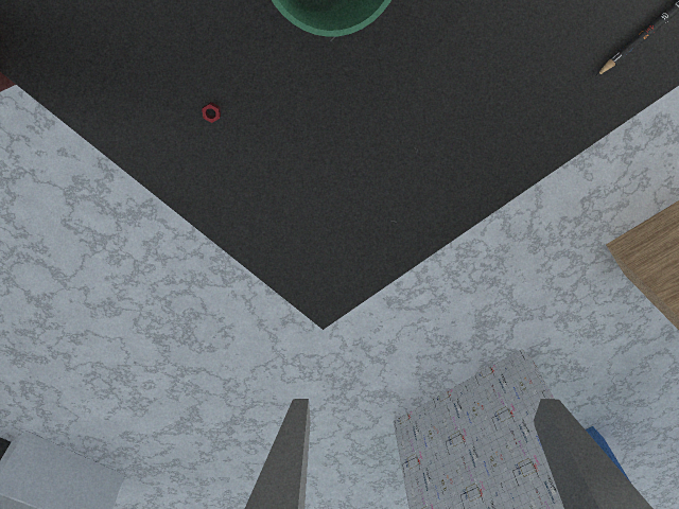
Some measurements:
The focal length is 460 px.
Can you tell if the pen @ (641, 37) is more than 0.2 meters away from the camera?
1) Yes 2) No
1

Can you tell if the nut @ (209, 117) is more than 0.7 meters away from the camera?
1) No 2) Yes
1

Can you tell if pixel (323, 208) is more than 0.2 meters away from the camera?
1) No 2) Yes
2

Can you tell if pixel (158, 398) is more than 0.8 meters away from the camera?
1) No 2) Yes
2

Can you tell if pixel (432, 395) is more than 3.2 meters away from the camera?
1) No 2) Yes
1

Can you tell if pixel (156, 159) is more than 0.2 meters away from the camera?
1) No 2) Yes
2

